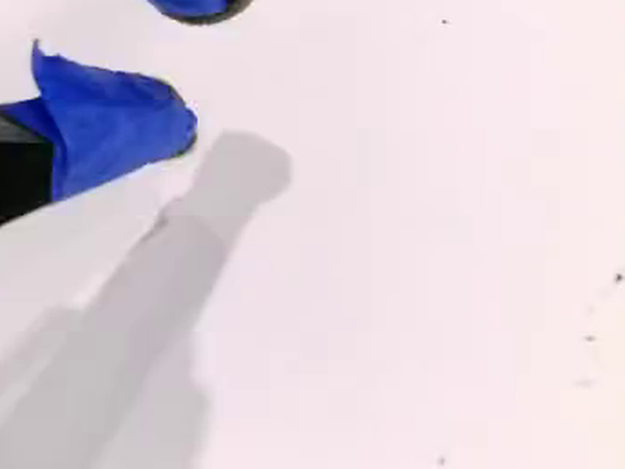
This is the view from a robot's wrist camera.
[INFO] larger camera distance the spot at pixel column 506, row 290 or the spot at pixel column 160, row 218: The spot at pixel column 160, row 218
[INFO] 3D dist the spot at pixel column 160, row 218 to the spot at pixel column 105, row 435: 4.7 cm
[INFO] the spot at pixel column 404, row 460 depth: 12.8 cm
